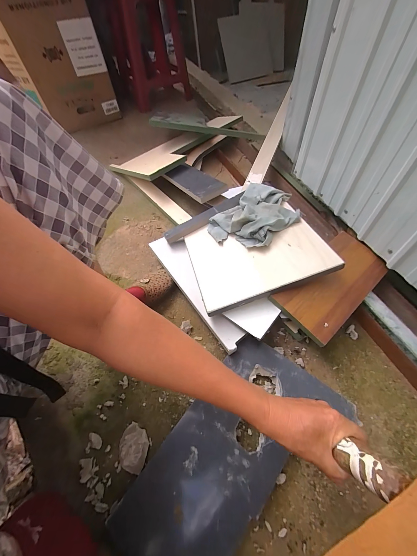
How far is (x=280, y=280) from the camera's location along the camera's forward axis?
0.439 metres

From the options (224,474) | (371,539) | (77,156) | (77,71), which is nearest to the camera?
(371,539)

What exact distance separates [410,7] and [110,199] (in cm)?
57.7

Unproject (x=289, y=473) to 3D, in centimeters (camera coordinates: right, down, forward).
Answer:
(13.1, 31.5, 36.4)

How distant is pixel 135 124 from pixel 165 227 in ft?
2.855

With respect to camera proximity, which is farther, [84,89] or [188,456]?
[84,89]

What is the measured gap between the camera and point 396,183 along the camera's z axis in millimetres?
445

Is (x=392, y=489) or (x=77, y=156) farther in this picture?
(x=77, y=156)

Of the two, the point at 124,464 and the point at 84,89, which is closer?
the point at 124,464

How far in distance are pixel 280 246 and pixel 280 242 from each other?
0.55 inches

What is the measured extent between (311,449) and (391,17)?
677 millimetres

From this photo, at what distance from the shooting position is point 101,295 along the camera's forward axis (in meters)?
0.217

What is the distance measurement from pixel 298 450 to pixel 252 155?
1007 mm

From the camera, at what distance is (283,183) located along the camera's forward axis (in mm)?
814

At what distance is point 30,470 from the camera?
1.861 ft

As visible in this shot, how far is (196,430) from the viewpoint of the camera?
38.3 centimetres

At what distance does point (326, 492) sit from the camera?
34.9 cm

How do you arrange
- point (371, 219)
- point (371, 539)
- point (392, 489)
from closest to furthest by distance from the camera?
point (371, 539) → point (392, 489) → point (371, 219)

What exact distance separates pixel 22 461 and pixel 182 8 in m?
3.001

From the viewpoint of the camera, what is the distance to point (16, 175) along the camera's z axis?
9.49 inches

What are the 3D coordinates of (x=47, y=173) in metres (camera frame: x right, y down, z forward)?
(-0.189, -0.123, 0.266)

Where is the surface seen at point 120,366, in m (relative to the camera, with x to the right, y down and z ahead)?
(-0.095, 0.096, 0.244)

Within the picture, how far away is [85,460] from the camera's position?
0.375 m
